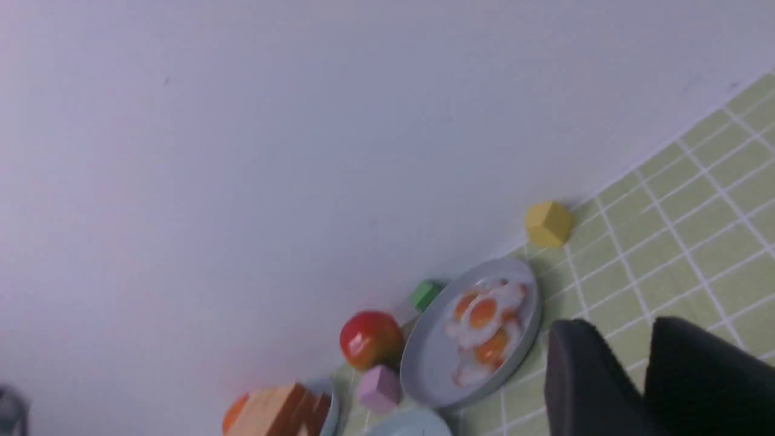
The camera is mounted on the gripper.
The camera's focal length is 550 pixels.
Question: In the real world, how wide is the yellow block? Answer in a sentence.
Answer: It's about 4.6 cm across.

